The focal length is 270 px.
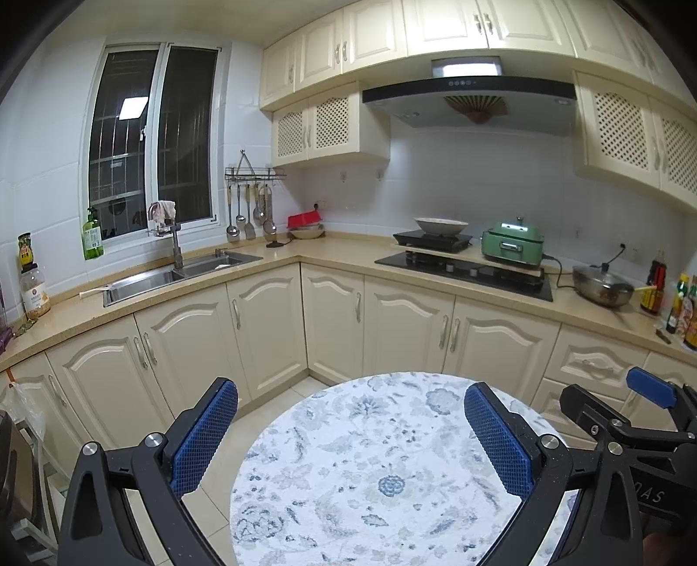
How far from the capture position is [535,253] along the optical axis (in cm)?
86.2

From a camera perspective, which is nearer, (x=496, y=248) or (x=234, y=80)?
(x=496, y=248)

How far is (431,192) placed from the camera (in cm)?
152.4

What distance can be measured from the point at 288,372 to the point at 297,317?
34.6 cm

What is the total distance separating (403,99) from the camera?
1.044 m

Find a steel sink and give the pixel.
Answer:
(173, 276)

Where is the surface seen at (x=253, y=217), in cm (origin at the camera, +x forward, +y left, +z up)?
(184.0, 66.7, 46.8)

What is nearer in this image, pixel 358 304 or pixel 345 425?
pixel 345 425

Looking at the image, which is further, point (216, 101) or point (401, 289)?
point (216, 101)

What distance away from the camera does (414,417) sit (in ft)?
1.547

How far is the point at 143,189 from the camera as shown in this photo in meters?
1.294

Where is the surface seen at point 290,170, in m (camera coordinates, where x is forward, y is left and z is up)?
(1.981, 0.446, 0.869)

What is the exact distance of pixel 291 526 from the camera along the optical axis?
0.260 meters

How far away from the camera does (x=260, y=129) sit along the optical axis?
1.732m

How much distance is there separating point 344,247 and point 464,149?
0.902m

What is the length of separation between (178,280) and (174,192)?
0.784 meters

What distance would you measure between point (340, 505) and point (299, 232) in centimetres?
180.3

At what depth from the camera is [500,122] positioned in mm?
1062
